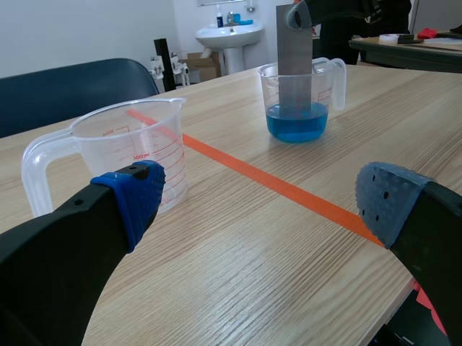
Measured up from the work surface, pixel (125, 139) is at 3.2 inches.
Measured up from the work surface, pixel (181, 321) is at 0.0 inches.
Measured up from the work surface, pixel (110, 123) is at 2.8 inches.
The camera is 6.0 inches above the work surface.
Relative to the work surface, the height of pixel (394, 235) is 3.3 inches.
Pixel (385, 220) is 3.4 inches above the work surface.
